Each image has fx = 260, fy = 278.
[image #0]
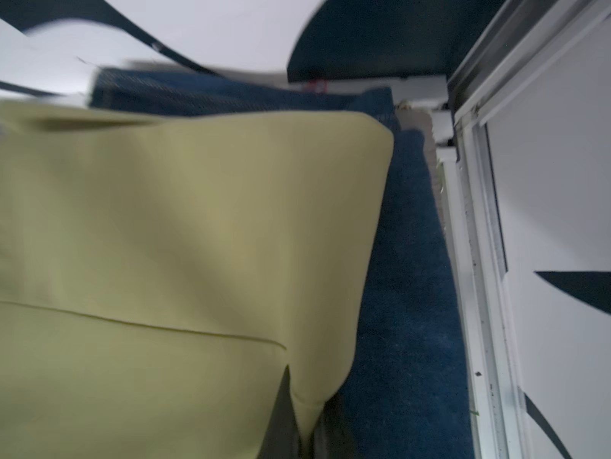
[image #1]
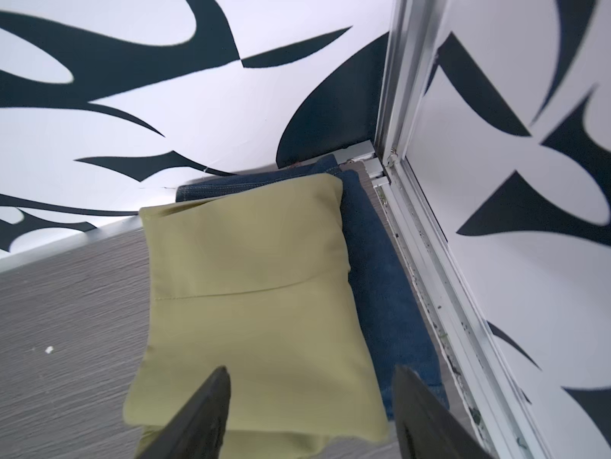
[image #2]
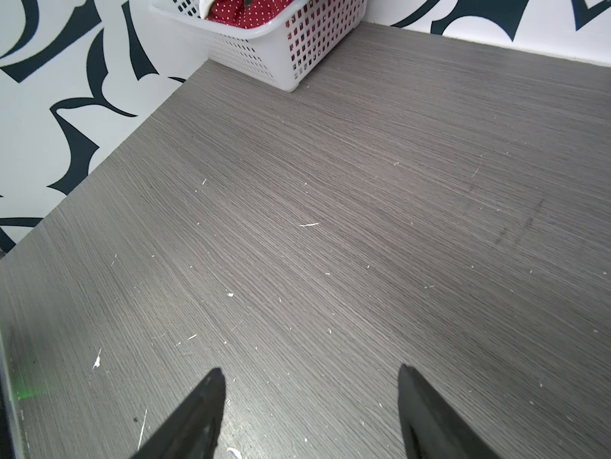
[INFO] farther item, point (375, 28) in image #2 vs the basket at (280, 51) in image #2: point (375, 28) in image #2
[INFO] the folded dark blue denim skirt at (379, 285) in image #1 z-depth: 222 millimetres
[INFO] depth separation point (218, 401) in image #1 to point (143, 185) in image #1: 247 millimetres
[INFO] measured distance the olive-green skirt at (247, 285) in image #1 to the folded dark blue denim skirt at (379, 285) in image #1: 113 millimetres
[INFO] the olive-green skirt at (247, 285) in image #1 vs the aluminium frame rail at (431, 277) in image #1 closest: the olive-green skirt
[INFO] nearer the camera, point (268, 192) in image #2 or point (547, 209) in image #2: point (547, 209) in image #2
